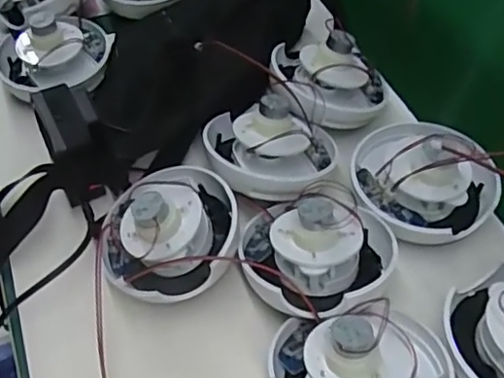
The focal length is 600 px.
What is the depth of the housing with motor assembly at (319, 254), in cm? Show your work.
Opposite edges: (240, 254), (397, 254)
Actual span ~ 11.1 cm
Apparent span = 397 - 240 = 157 px
Distance from the camera = focal length * actual span / apparent span = 600 * 11.1 / 157 = 42.4 cm
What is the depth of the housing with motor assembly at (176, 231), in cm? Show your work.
Opposite edges: (170, 166), (170, 303)
Actual span ~ 10.0 cm
Apparent span = 303 - 166 = 137 px
Distance from the camera = focal length * actual span / apparent span = 600 * 10.0 / 137 = 43.8 cm
